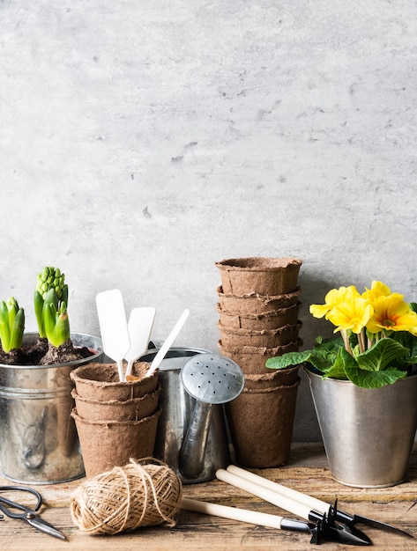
Question: Is the stack of peat pot seen at x=251, y=345 at less than 160 cm from the camera? Answer yes or no.
Answer: Yes.

Question: Looking at this photo, what's the depth of the brown fiber pot seen at x=115, y=442? (Unit: centimeters)
Answer: 92.3

Question: Find the real distance, not the image one, between the brown fiber pot seen at x=115, y=442 and the white plastic marker seen at x=113, y=326. (Unit: centimeters)
Answer: 11.3

Question: What's the range from the camera to pixel x=144, y=415? (Unit: centimeters)
Answer: 93.4

